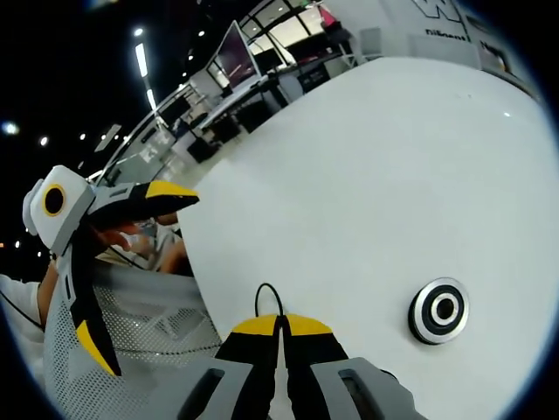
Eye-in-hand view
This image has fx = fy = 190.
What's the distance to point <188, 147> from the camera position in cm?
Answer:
Roughly 256.5cm from the viewpoint.
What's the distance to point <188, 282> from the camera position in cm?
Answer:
Roughly 23.6cm from the viewpoint.
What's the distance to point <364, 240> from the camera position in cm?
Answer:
Roughly 14.6cm from the viewpoint.
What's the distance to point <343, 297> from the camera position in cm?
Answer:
Roughly 12.7cm from the viewpoint.
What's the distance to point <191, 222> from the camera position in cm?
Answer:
Roughly 32.0cm from the viewpoint.
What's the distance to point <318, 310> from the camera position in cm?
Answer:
Roughly 13.1cm from the viewpoint.
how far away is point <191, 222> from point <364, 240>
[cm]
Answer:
Somewhere around 29.8cm.
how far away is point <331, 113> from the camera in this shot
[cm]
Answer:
I'd say 31.7cm.
